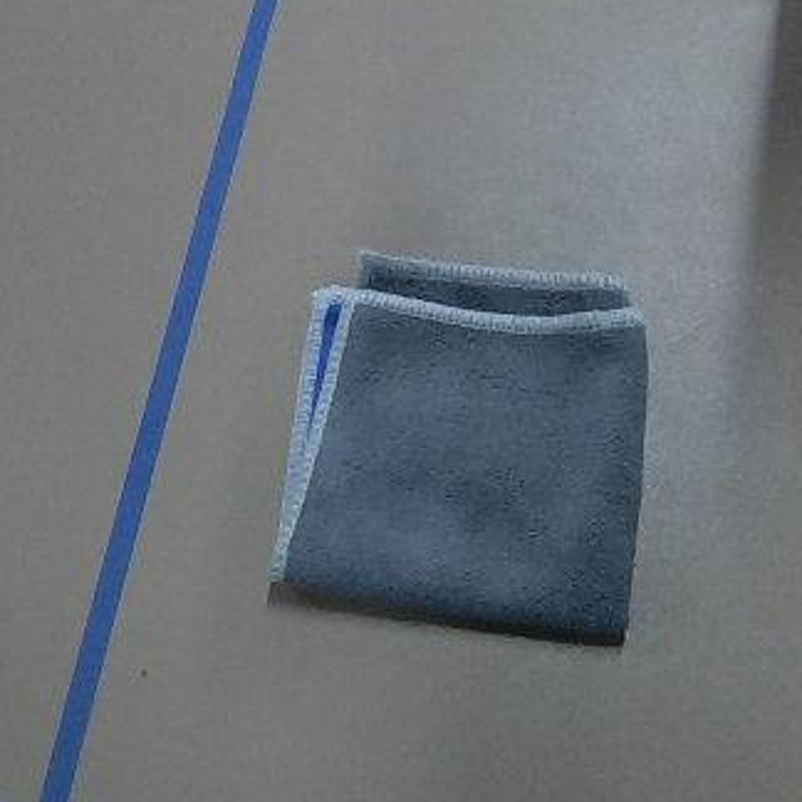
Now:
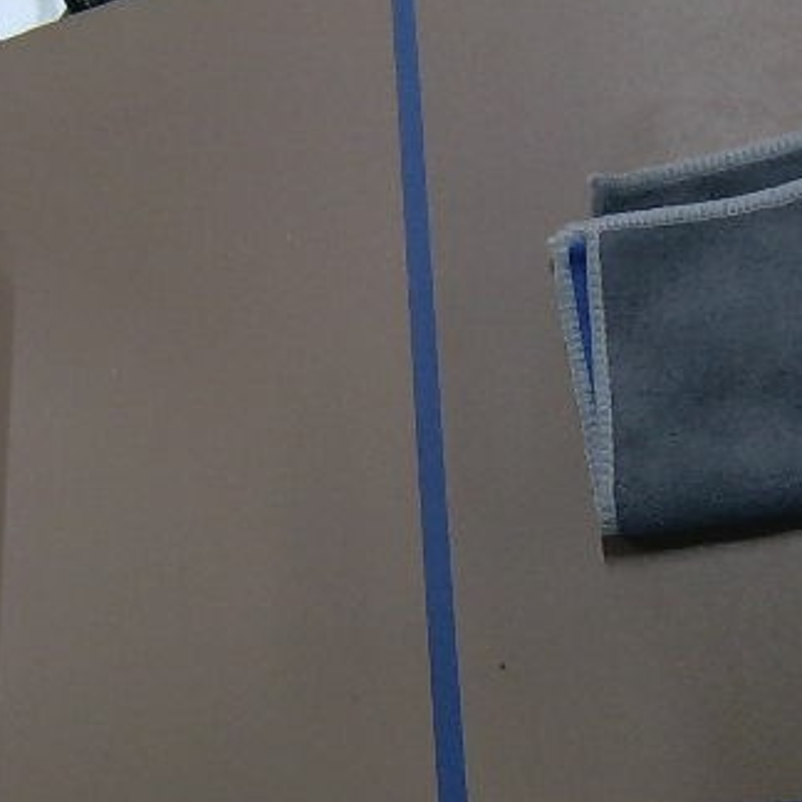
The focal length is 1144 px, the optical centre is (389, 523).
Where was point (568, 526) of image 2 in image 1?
[245, 560]
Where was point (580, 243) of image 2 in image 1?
[338, 306]
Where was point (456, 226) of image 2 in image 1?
[238, 248]
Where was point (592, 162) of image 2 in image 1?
[377, 232]
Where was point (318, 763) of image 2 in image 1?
out of view
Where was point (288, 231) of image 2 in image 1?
[82, 196]
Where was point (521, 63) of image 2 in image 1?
[346, 116]
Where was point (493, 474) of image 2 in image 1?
[195, 491]
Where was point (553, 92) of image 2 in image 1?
[365, 155]
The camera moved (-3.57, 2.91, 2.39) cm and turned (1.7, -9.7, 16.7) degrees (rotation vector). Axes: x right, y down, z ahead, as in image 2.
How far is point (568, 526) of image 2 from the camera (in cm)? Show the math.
Match in image 1: (245, 560)
Lens distortion: small
Corrected for the turn = (245, 560) rotated by (-1.7, 9.7, -16.7) degrees = (458, 605)
Parallax in x = 458 - 568 = -110 px
Pixels from centre = 458 - 389 = 69 px
Depth = (focal length * move right - pixels from centre * move ahead) / parallax = (1144 * (-3.57) - 69 * 2.39) / (-110) = (-4084.08 - 164.91) / (-110) = -4248.99 / (-110) = 38.6 cm
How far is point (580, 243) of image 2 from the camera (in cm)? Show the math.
Match in image 1: (338, 306)
Lens distortion: small
Corrected for the turn = (338, 306) rotated by (-1.7, 9.7, -16.7) degrees = (474, 336)
Parallax in x = 474 - 580 = -106 px
Pixels from centre = 474 - 389 = 85 px
Depth = (focal length * move right - pixels from centre * move ahead) / parallax = (1144 * (-3.57) - 85 * 2.39) / (-106) = (-4084.08 - 203.15) / (-106) = -4287.23 / (-106) = 40.4 cm
